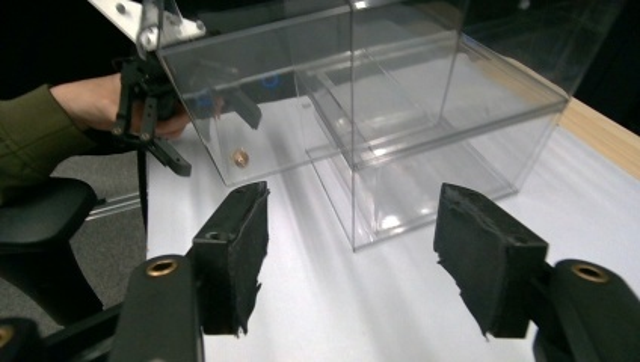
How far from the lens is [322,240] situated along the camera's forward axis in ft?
1.057

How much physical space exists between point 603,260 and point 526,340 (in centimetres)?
11.1

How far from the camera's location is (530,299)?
71 mm

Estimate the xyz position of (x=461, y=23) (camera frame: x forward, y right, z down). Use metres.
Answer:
(0.185, 0.081, -0.090)

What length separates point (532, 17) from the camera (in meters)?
0.199

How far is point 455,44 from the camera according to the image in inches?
7.61

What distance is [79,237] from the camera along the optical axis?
114.1 cm

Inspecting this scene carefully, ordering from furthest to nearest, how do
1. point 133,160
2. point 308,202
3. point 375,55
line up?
1. point 133,160
2. point 308,202
3. point 375,55

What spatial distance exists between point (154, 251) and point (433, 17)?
1.042ft

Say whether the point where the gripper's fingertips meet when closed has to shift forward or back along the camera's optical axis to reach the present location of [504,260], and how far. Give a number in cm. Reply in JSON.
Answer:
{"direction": "back", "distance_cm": 4.2}

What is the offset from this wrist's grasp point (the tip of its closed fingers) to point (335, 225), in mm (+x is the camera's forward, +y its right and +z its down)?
(221, 8, 39)

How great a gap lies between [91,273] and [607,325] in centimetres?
128.7

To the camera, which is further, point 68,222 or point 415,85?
point 68,222

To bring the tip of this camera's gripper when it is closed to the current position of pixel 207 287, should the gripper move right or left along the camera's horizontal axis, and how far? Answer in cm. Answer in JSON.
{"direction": "left", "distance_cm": 3.3}

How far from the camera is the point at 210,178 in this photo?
39.3 centimetres

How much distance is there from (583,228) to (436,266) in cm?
14.7

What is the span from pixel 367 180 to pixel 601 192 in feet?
0.864

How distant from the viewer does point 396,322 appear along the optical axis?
0.264 m

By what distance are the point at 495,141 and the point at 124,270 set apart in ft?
3.707

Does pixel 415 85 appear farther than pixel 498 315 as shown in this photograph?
Yes

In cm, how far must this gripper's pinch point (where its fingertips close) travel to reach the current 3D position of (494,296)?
5.3

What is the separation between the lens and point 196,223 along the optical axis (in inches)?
13.76

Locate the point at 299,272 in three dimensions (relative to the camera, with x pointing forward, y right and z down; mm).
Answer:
(302, -18, 84)

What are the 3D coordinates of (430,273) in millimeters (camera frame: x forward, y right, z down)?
(289, 98, 82)

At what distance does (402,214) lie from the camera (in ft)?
1.009

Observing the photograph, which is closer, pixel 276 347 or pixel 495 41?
pixel 495 41

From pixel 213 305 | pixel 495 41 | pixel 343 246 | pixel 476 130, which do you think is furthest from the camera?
pixel 343 246
